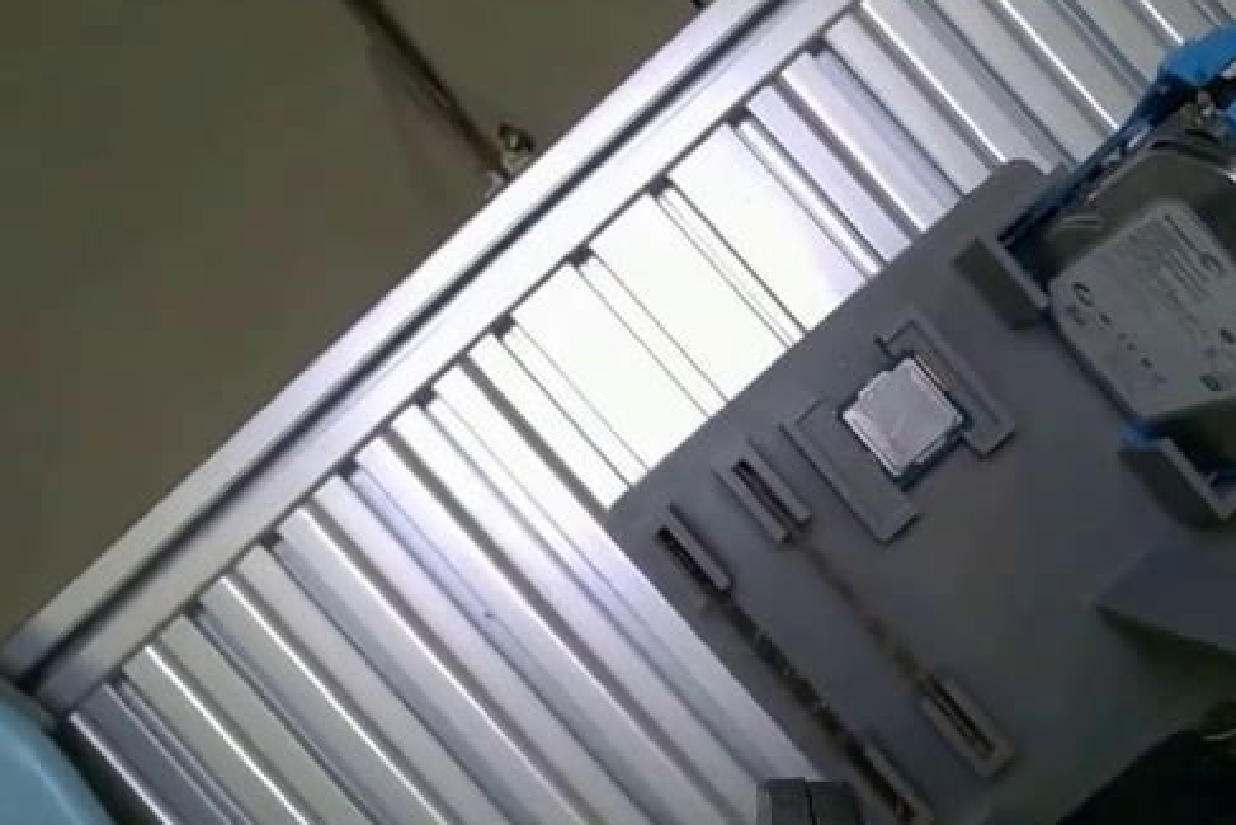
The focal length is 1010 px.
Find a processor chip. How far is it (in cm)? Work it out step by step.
Pixel: (902, 415)
Opposite edges: (871, 379), (937, 456)
Span in pixels = sqrt((937 - 871)^2 + (456 - 379)^2) = 101 px
Real span: about 3.6 cm
Depth = focal length * real span / span in pixels = 1010 * 3.6 / 101 = 36.0 cm
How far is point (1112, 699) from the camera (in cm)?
36.7
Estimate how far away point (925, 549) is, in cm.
36.7
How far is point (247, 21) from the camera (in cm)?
114.8
